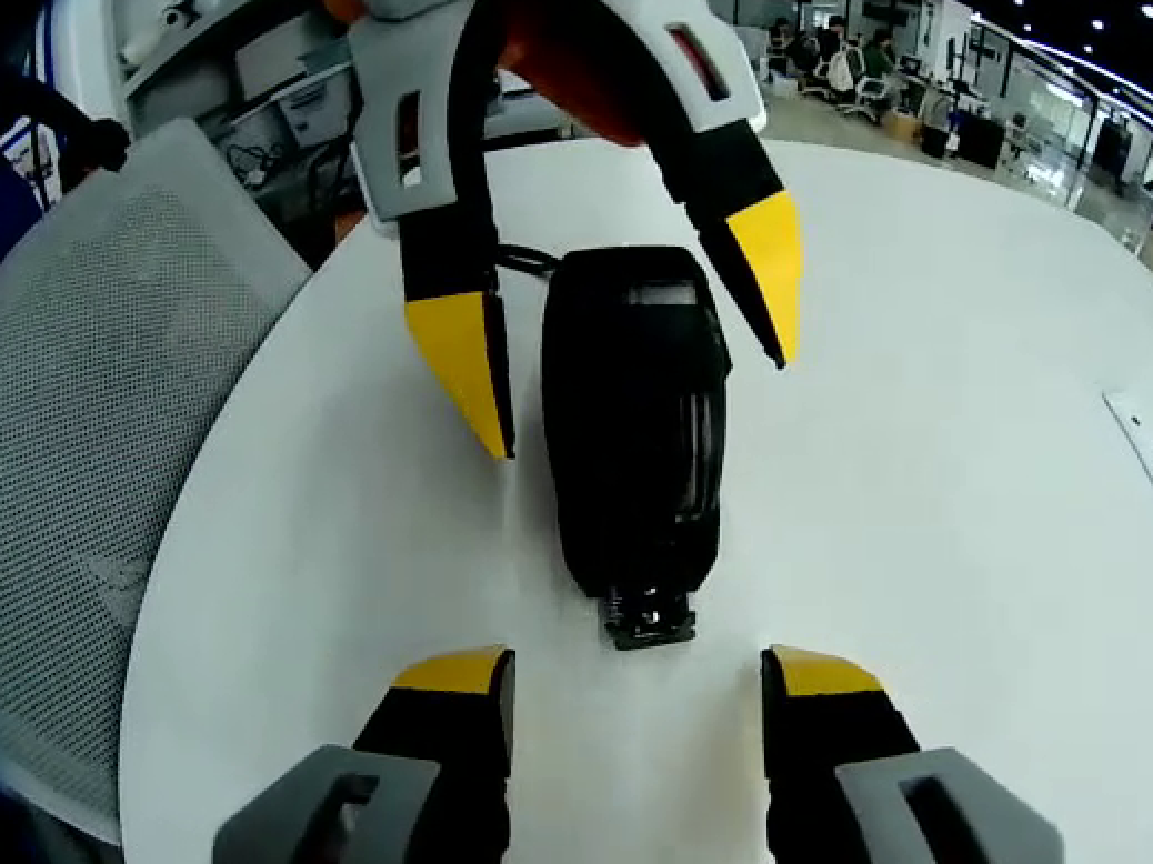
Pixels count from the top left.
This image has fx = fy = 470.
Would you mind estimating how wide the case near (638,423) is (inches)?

The width across the case near (638,423) works out to 1.8 in.

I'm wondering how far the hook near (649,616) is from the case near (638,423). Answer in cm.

The 3D distance between the case near (638,423) and the hook near (649,616) comes to 5.6 cm.

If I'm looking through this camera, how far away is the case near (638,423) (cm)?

The camera sees the case near (638,423) at a depth of 10.8 cm.

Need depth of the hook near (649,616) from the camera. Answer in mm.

The hook near (649,616) has a depth from the camera of 125 mm.

